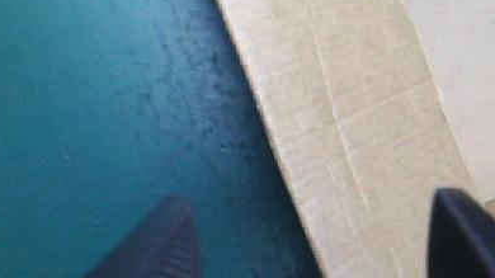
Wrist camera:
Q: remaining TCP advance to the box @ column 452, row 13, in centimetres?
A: The box @ column 452, row 13: 22.5 centimetres.
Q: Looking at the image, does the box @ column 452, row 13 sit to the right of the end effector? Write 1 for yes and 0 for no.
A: 1
